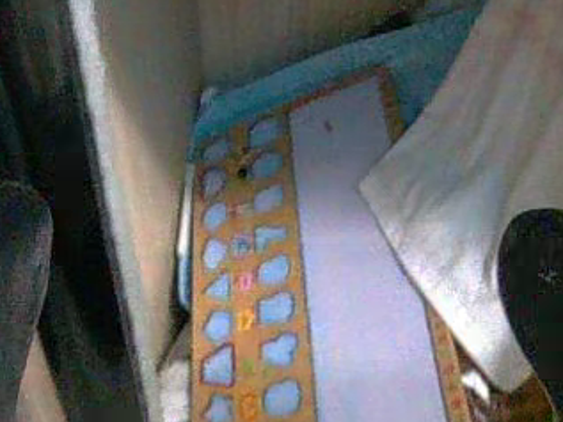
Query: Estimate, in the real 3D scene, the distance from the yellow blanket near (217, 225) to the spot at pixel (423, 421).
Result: I can't find the yellow blanket in this picture.
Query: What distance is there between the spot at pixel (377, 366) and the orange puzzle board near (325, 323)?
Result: Somewhere around 2.1 inches.
